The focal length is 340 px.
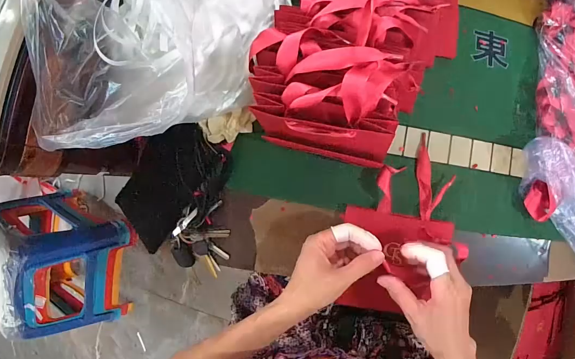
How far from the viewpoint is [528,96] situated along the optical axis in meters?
0.370

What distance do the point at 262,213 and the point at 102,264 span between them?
68.2cm

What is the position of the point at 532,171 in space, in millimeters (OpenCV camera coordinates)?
(301, -6, 334)

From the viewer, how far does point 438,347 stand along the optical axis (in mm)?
293

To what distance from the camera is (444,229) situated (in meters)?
0.379

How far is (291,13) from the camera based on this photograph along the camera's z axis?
1.071 feet

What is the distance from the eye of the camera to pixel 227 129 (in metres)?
0.427

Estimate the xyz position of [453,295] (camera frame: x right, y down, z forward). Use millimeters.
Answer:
(158, 119, 286)

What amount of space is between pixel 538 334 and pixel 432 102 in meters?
0.698

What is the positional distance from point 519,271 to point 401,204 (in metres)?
0.204

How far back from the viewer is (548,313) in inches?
23.58

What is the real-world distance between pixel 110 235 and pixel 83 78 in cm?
72.1

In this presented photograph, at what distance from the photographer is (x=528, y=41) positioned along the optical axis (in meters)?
0.370

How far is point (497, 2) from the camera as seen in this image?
0.380 metres

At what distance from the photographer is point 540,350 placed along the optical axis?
608 millimetres

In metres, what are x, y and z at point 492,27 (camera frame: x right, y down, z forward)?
(0.293, -0.225, 0.385)

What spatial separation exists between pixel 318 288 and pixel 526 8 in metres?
0.502
